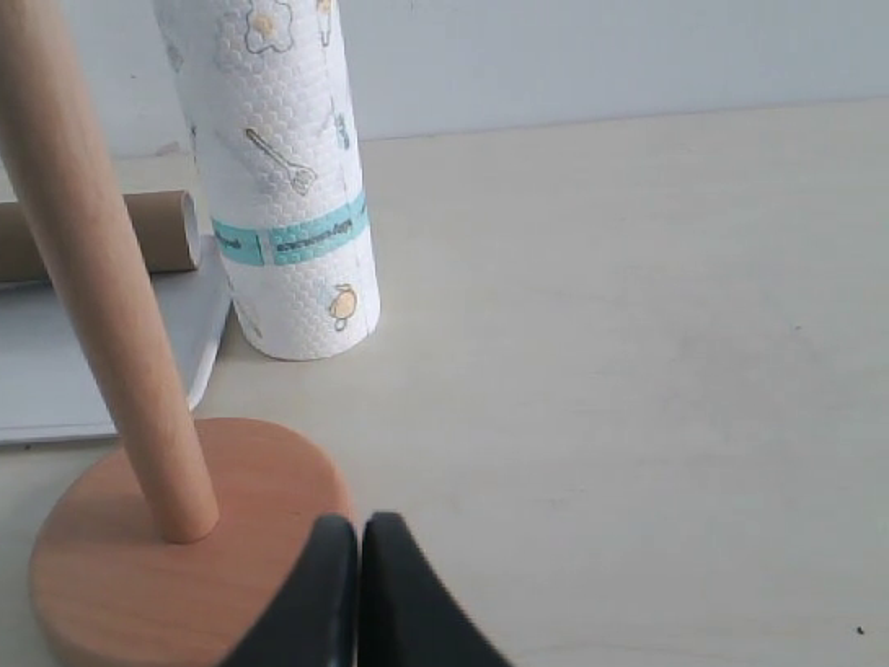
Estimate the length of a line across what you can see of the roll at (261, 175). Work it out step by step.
Physical size ≈ 7.9 cm
Opposite edges: (201, 185), (360, 161)
Size in pixels = sqrt((360 - 201)^2 + (185 - 161)^2) = 161 px
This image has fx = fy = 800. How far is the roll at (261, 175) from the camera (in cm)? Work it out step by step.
Depth = focal length * physical size / size in pixels = 800 * 7.9 / 161 = 39.3 cm
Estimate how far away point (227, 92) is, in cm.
35.3
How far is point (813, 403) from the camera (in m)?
0.363
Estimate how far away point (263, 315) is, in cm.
42.3
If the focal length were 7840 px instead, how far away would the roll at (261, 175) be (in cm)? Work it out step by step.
Depth = focal length * physical size / size in pixels = 7840 * 7.9 / 161 = 384.7 cm
